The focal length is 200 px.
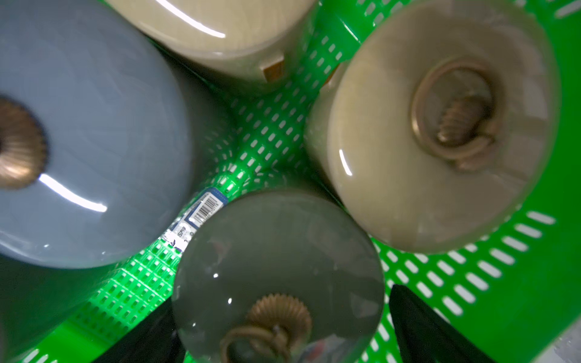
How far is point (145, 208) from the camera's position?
0.182 feet

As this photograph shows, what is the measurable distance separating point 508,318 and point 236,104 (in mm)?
163

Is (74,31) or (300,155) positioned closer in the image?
(74,31)

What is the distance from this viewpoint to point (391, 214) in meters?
0.060

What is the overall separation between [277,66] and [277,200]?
0.050 m

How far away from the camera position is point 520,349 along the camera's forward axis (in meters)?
0.073

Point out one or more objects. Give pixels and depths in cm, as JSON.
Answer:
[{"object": "dark grey-green canister", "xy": [277, 252], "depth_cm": 6.1}]

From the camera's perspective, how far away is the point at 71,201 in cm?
5.0

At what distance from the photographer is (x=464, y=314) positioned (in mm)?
87

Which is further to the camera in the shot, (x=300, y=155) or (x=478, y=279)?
(x=300, y=155)

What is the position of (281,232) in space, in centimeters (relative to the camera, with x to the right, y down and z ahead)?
(-0.3, 1.5, 6.1)

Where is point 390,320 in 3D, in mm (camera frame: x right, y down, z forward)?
(52, 69, 108)

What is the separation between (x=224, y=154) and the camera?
10.4 cm

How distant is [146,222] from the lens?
5.7 centimetres

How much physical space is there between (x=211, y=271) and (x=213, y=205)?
0.095 meters

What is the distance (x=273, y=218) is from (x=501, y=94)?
65 millimetres

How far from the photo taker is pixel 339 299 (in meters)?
0.062
